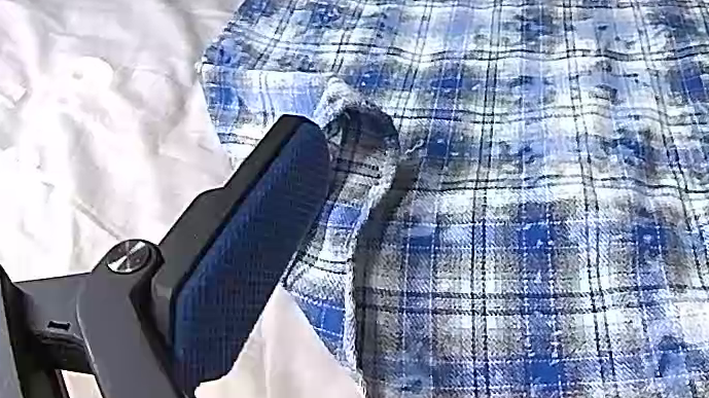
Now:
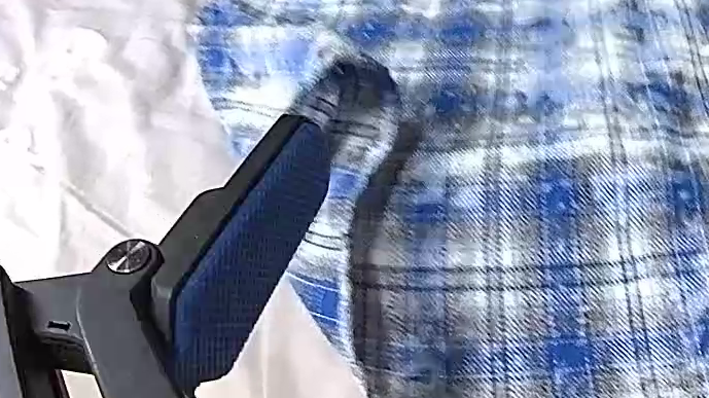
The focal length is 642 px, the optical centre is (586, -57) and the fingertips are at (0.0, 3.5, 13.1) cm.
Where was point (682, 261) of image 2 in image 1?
[645, 295]
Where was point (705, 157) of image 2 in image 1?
[667, 206]
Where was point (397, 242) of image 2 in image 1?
[393, 269]
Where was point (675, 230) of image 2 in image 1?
[639, 268]
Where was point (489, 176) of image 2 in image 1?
[476, 215]
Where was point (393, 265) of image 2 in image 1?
[389, 289]
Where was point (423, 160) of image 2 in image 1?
[417, 199]
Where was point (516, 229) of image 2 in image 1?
[499, 262]
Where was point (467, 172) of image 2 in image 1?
[456, 211]
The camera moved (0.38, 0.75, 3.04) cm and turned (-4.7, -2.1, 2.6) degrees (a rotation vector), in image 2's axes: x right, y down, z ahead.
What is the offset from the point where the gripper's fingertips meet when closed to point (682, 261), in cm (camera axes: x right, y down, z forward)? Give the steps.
Same point in image 1: (645, 295)
Lens distortion: too large to triangulate
Depth ~ 18.1 cm
Right of the camera ~ 3.0 cm
Down from the camera ~ 9.9 cm
Offset = (right, down, depth) - fingertips = (3.0, 9.9, 18.1) - (0.0, 3.5, 13.1) = (3.0, 6.4, 5.0) cm
Between the fingers? no
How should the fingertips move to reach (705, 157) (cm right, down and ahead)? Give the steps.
Same point in image 1: (667, 206)
Lens distortion: too large to triangulate
Depth ~ 22.1 cm
Right of the camera ~ 4.3 cm
Down from the camera ~ 7.8 cm
Offset = (right, down, depth) - fingertips = (4.3, 7.8, 22.1) - (0.0, 3.5, 13.1) = (4.3, 4.3, 9.0) cm
Between the fingers? no
